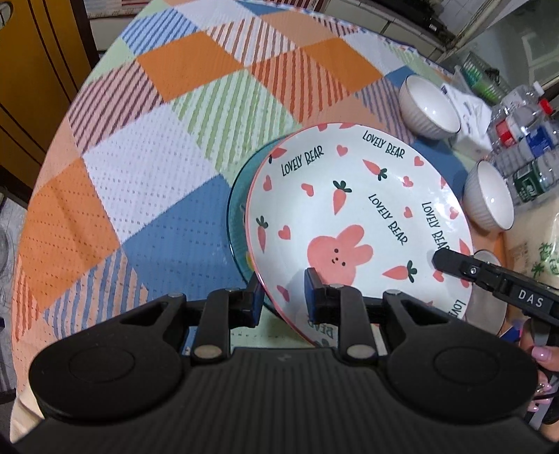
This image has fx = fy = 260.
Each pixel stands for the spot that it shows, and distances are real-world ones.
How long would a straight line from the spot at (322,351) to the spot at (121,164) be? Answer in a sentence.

The actual distance between the spot at (322,351) and the spot at (121,164) is close to 27.3 cm.

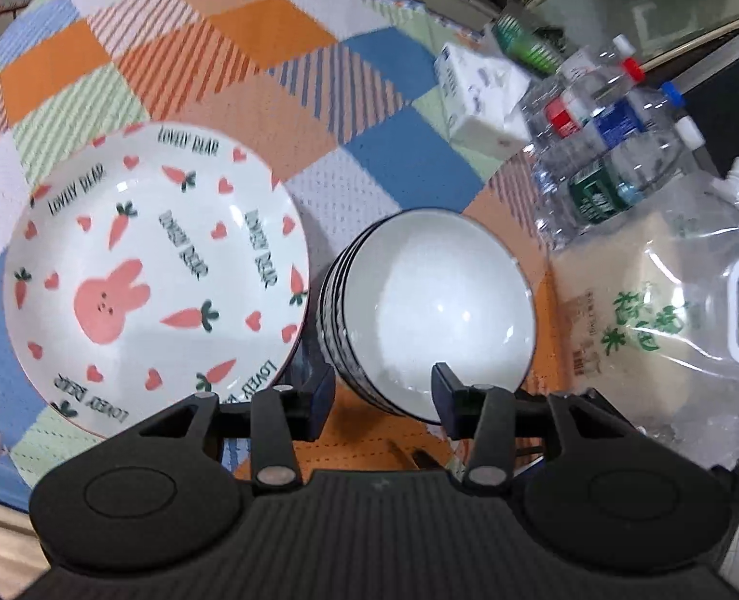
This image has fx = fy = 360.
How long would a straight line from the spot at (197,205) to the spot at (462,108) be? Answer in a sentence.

The actual distance between the spot at (197,205) and the spot at (462,108) is close to 28.5 cm.

